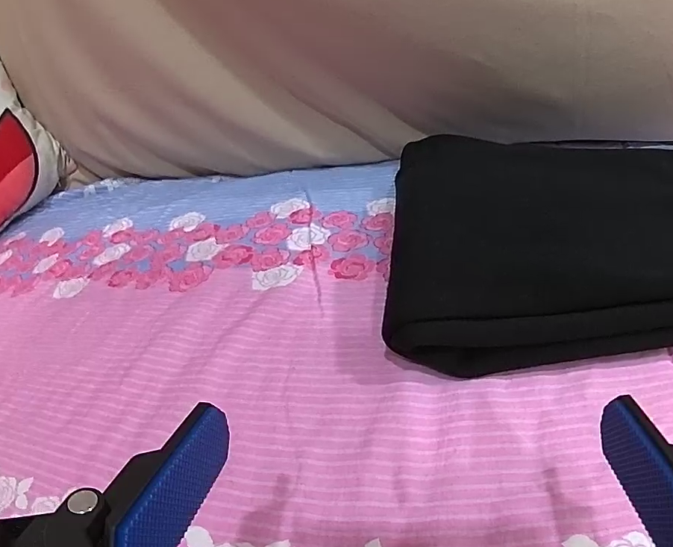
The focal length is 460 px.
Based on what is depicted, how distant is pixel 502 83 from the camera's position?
0.390 m

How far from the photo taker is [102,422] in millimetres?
230

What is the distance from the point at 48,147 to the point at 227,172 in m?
0.301

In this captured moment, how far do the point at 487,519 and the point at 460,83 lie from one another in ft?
1.235

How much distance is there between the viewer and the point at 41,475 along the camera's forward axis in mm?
200

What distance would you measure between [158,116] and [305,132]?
0.619 feet

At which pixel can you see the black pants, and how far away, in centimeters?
[608, 251], 21.6 centimeters

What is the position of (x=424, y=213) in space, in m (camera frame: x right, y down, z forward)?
(0.052, -0.036, 0.271)

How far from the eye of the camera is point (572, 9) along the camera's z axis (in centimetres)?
31.6

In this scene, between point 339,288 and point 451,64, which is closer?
point 339,288

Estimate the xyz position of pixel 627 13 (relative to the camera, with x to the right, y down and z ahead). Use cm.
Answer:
(25.5, -24.2, 30.6)

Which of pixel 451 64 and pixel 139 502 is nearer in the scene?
pixel 139 502

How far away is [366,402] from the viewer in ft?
0.704

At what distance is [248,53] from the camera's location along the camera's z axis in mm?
421

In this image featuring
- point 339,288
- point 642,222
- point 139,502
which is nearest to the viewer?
point 139,502

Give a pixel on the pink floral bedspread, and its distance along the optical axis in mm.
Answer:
(341,373), 236 mm

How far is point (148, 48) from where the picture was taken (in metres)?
0.438

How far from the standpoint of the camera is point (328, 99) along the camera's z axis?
447 mm

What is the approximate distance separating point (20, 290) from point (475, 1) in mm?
507
